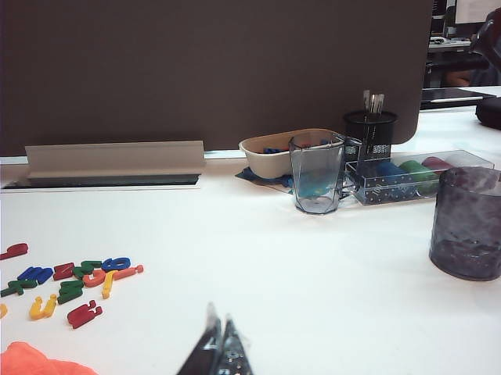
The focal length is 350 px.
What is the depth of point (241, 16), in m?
0.623
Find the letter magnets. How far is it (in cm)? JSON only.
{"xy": [75, 284], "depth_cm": 38.6}
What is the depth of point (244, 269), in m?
0.404
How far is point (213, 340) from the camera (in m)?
0.086
